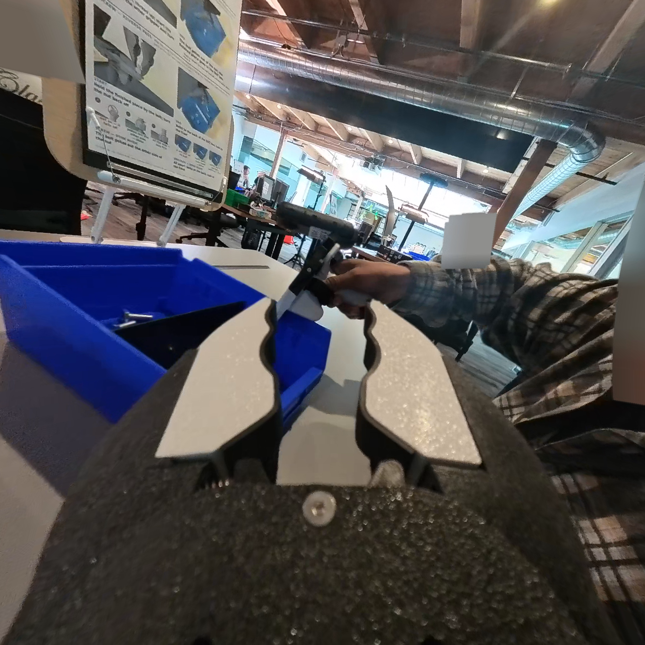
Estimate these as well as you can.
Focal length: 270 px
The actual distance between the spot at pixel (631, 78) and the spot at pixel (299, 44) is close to 4.06 m.
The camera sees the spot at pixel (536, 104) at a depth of 2.93 m.
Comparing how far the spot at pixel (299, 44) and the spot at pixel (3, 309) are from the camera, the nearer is the spot at pixel (3, 309).
